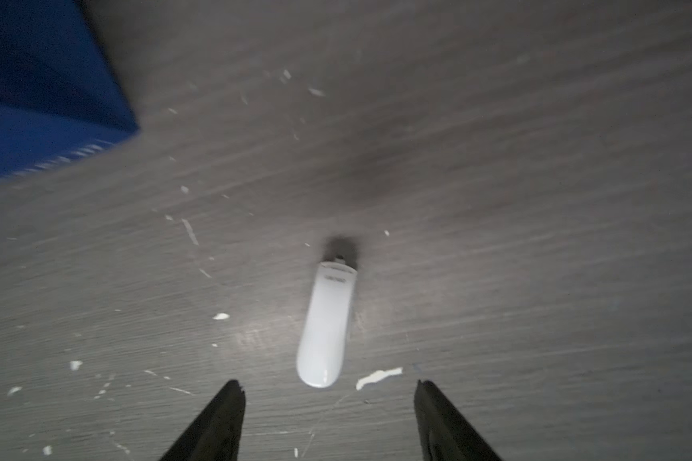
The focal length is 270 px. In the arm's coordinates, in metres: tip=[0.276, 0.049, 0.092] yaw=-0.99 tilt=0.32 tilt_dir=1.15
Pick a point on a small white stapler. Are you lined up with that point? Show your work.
Small white stapler: at (326, 326)
Spot straight below the gripper: (360, 304)
Gap right in the image: about -0.014 m
Gap up in the image: about 0.001 m
Image right, in the arm's axes = (cos(yaw), sin(yaw)) = (cos(-0.99), sin(-0.99)) = (0.549, -0.836)
Image up, in the arm's axes = (-sin(yaw), cos(yaw)) = (0.836, 0.549)
Move = gap right * image right + gap up * image up = -0.014 * (0.549, -0.836) + 0.001 * (0.836, 0.549) = (-0.007, 0.012) m
New position = tip + move = (0.276, 0.049) + (-0.007, 0.012) = (0.269, 0.061) m
Length of the move = sqrt((-0.007)^2 + 0.012^2) = 0.014 m
Lined up (within 0.02 m)? 0.014 < 0.02, so yes
